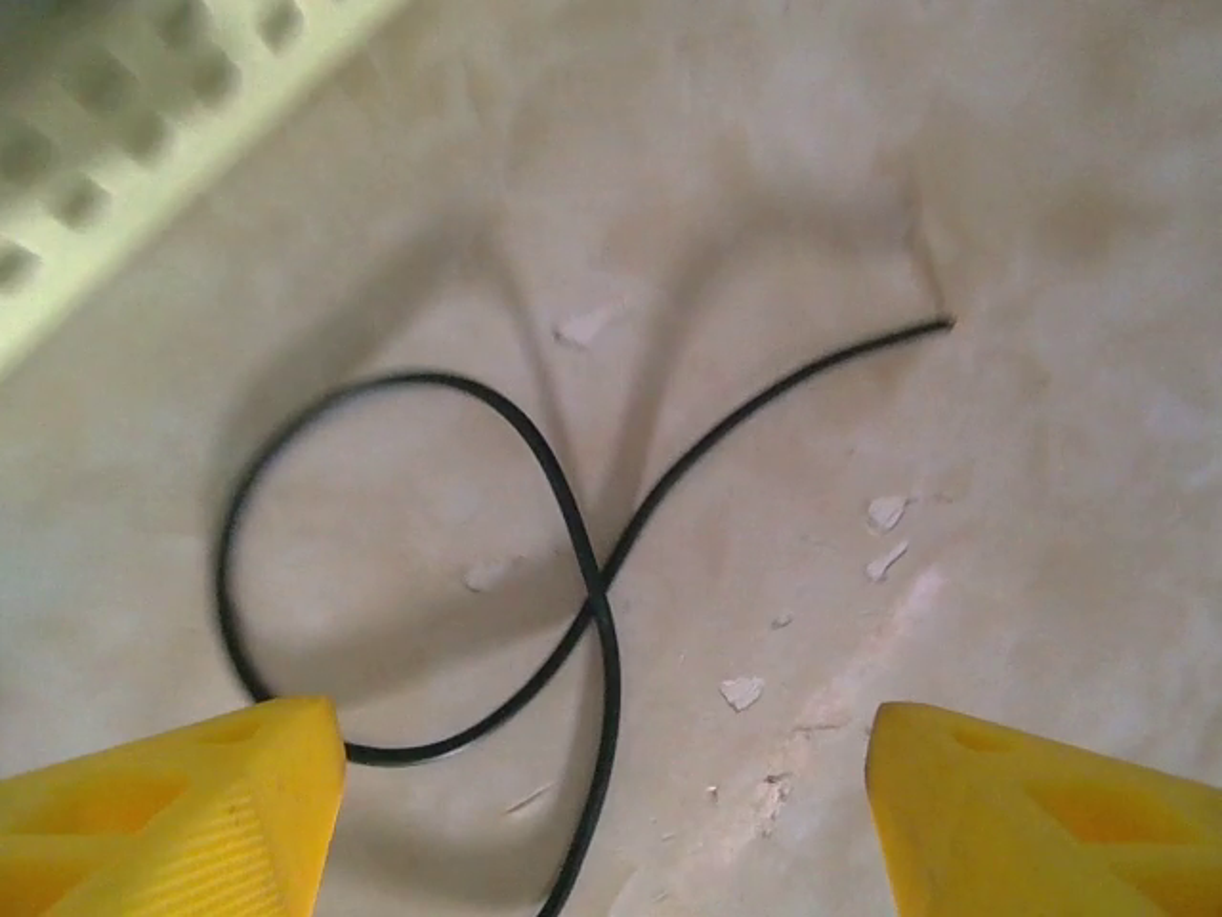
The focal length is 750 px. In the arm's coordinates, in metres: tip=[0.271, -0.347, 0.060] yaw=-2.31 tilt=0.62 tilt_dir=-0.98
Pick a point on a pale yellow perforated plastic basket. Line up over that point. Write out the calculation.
Pale yellow perforated plastic basket: pixel (128, 100)
Spot straight below the gripper: (560, 682)
Gap right in the image ≈ -0.068 m
Gap up in the image ≈ 0.088 m
Image right, in the arm's axes = (cos(yaw), sin(yaw)) = (cos(-2.31), sin(-2.31)) = (-0.674, -0.739)
Image up, in the arm's axes = (-sin(yaw), cos(yaw)) = (0.739, -0.674)
Move = gap right × image right + gap up × image up = -0.068 × (-0.674, -0.739) + 0.088 × (0.739, -0.674) = (0.111, -0.009) m
Goal = tip + move = (0.271, -0.347) + (0.111, -0.009) = (0.382, -0.356) m
Length of the move = √(0.111² + (-0.009)²) = 0.111 m
Lined up before moving (within 0.02 m)? 0.111 ≥ 0.02, so no
